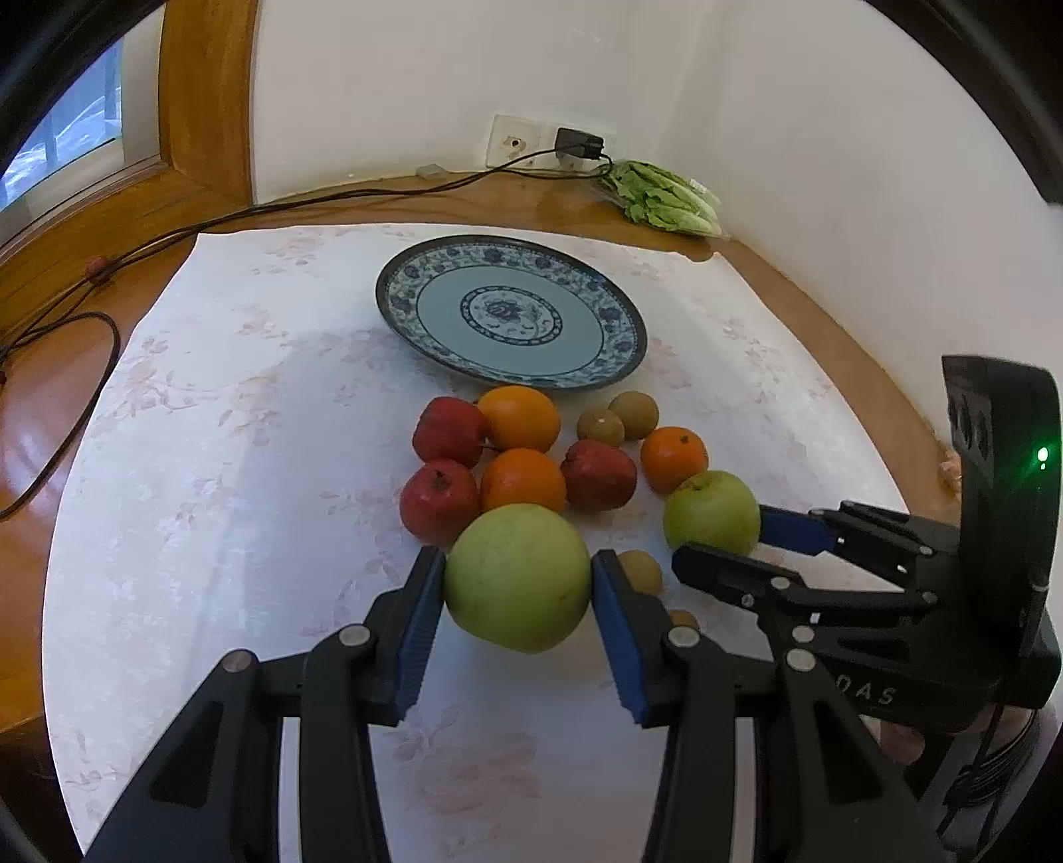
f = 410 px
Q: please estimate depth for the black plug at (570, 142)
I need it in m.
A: Maybe 0.488 meters.
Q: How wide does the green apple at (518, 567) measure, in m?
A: My estimate is 0.040 meters.
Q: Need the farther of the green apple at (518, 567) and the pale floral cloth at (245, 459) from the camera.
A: It's the pale floral cloth.
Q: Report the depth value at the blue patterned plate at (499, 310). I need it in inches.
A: 10.1 inches.
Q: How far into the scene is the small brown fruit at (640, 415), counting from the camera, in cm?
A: Depth: 20.6 centimeters.
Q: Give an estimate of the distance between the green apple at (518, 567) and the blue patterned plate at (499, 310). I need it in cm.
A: Just about 19.7 centimeters.
